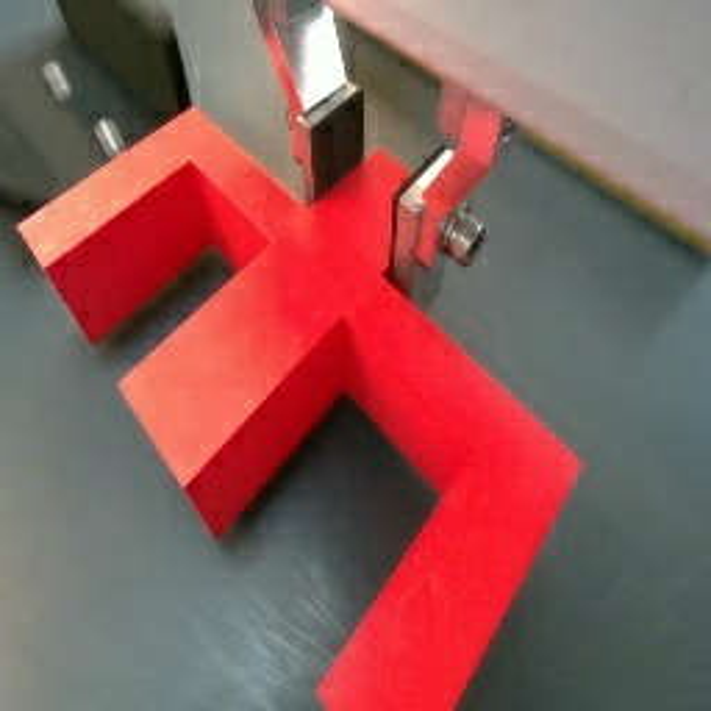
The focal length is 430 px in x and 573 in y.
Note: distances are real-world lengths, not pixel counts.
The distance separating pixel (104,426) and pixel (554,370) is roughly 16 cm.
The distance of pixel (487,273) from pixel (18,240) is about 20 cm.
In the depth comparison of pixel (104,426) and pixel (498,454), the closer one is pixel (498,454).
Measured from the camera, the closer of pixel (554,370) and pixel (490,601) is pixel (490,601).
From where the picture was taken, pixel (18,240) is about 18 cm away.
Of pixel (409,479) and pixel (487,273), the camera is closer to pixel (409,479).
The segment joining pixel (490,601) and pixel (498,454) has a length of 3 cm.
